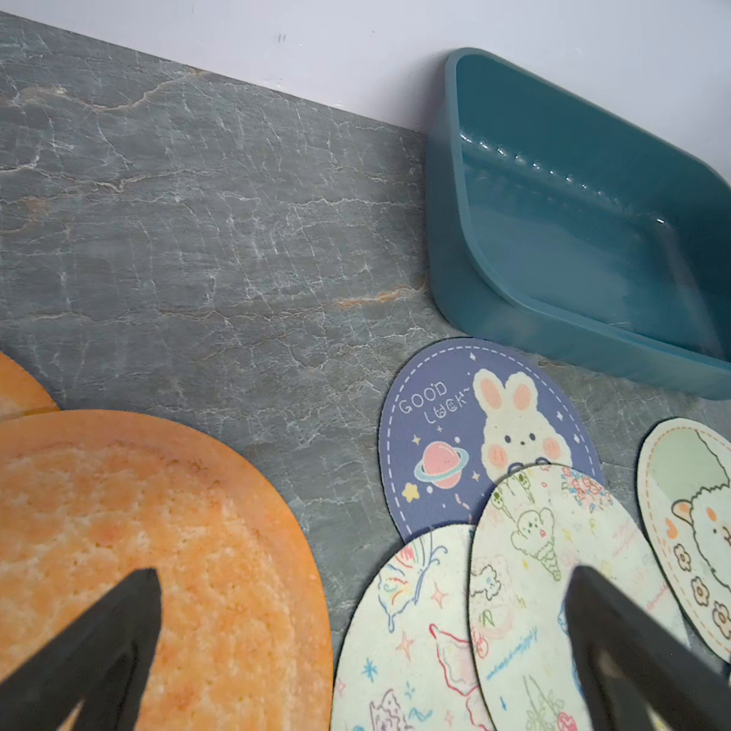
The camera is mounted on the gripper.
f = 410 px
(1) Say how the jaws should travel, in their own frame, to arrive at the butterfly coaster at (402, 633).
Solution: 2.8cm right, then 13.0cm down, then 7.0cm forward
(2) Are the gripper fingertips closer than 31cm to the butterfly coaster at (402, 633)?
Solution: Yes
